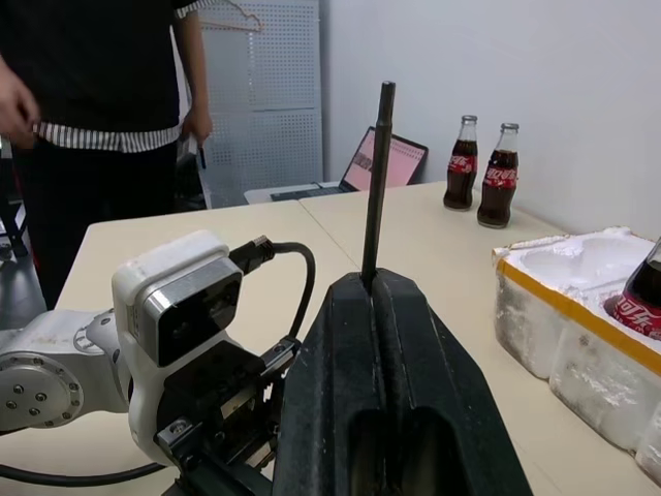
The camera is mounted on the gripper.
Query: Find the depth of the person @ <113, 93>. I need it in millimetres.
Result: 842
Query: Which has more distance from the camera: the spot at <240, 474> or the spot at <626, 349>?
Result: spot at <626, 349>
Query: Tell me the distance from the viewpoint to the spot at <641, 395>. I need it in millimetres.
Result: 288
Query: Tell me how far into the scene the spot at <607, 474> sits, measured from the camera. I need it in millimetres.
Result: 305
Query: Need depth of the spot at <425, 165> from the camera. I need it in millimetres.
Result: 1019
